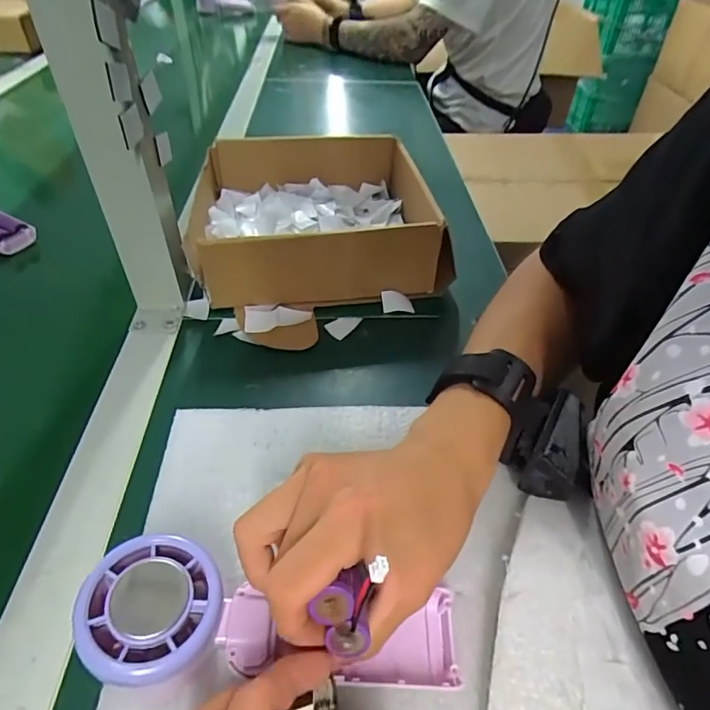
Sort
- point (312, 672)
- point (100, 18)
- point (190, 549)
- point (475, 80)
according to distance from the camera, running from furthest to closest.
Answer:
point (475, 80)
point (100, 18)
point (190, 549)
point (312, 672)

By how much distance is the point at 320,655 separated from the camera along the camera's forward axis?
0.197 m

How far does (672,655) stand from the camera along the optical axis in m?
0.202

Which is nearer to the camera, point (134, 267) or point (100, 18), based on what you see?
point (100, 18)

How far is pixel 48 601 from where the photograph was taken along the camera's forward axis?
25.5 centimetres

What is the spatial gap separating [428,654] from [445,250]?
11.86 inches

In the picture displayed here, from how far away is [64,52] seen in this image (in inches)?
11.42

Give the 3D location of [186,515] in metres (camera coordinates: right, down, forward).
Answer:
(-0.099, 0.094, 0.287)

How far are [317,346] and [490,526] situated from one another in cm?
19.2

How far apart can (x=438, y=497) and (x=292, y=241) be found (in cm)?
23.6

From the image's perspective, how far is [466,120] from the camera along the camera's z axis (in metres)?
1.215

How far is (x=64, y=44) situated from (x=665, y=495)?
39.1 centimetres

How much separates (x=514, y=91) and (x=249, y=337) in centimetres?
109.0

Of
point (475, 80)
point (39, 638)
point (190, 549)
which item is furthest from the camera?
point (475, 80)

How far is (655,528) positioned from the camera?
202mm

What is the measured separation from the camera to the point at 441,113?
4.077 ft

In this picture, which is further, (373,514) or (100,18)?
(100,18)

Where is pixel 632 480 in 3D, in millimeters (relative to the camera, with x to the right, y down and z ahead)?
(121, 55, 213)

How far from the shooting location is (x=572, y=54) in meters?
1.366

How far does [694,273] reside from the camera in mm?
196

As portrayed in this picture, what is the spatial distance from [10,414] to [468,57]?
1.214 metres

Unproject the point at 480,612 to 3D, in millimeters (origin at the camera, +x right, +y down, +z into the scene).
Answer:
(64, 131, 249)

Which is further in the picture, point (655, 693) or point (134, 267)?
point (134, 267)
